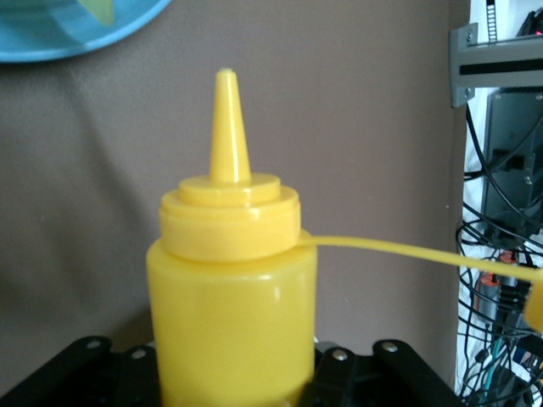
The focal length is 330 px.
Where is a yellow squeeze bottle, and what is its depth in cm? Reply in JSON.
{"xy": [231, 273], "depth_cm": 8.1}
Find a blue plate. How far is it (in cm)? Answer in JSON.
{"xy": [40, 30], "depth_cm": 13.2}
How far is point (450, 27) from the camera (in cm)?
33.3
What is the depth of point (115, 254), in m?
0.19
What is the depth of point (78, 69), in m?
0.16
